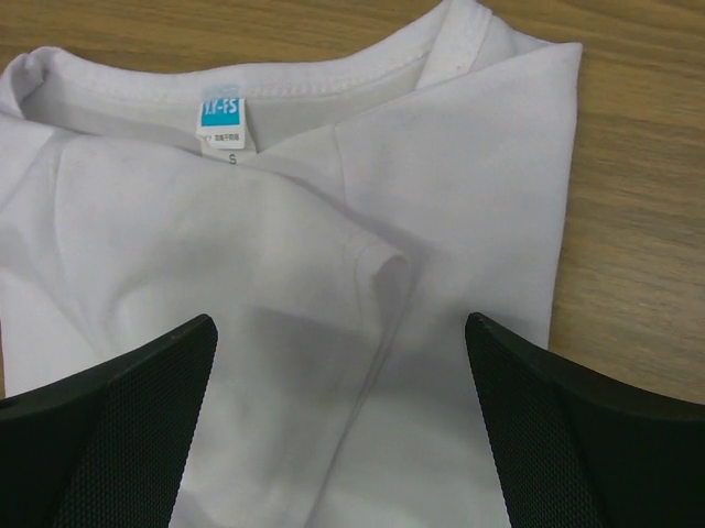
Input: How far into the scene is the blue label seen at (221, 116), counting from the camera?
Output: roughly 16.3 centimeters
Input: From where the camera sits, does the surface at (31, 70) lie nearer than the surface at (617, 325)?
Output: no
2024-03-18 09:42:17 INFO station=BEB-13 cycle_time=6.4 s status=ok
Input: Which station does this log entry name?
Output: The log entry names station BEB-13.
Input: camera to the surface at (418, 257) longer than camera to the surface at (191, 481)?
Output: no
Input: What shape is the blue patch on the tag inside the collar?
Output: Roughly rectangular
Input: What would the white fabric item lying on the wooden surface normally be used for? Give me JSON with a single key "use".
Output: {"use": "wearing as clothing on the upper body"}
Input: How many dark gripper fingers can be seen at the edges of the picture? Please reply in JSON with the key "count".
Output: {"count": 2}
